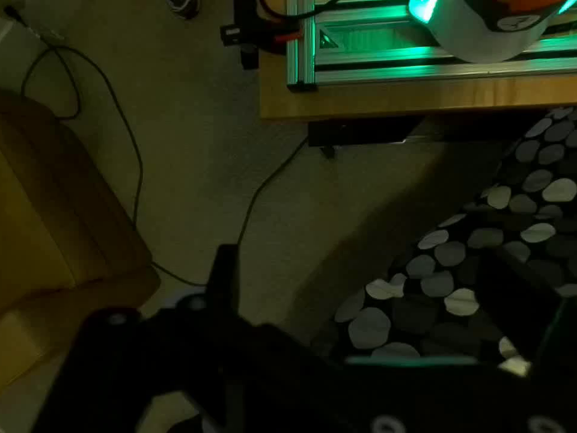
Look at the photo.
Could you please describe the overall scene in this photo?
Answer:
This is a dimly lit indoor scene looking down at a light-coloured floor, with dark, out-of-focus equipment in the foreground. A wooden surface holding metal rails lit by green light is at the top, and a brown padded piece of furniture is at the left. A dark cable runs across the floor, and a dark fabric with a pattern of pale spots is at the right.
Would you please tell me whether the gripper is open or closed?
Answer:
I'm sorry, but the dark, blurry foreground makes it impossible to tell whether the gripper is open or closed.
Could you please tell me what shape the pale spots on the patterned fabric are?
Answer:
The spots are rounded, ranging from roughly circular to oval.
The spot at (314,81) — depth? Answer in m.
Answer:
About 0.58 meters from the camera.
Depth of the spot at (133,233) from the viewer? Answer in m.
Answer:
Roughly 1.47 meters from the viewpoint.
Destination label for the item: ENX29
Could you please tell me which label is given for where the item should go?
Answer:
The item should go to the destination labelled ENX29.
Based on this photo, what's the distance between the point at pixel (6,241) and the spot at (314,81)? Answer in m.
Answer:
Roughly 1.01 meters in a straight line.
